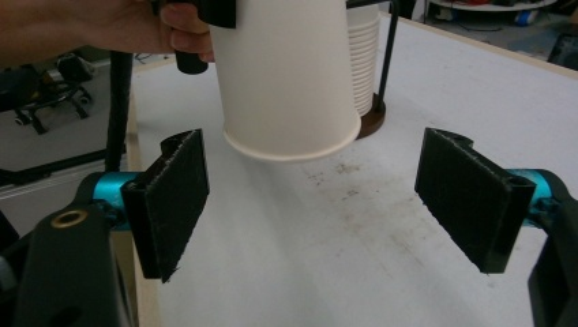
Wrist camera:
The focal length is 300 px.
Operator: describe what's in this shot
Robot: A gripper's two black jaws are open over a white table, with a hand visible at the top left and a large white cup and a stack of white cups by a dark holder just beyond the jaws.
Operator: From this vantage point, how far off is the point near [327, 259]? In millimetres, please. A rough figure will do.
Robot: 205 mm
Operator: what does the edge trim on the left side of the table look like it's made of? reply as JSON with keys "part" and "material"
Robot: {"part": "table edge trim", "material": "wood"}
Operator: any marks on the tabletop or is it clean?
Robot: It has scattered brownish smudges and specks on it.
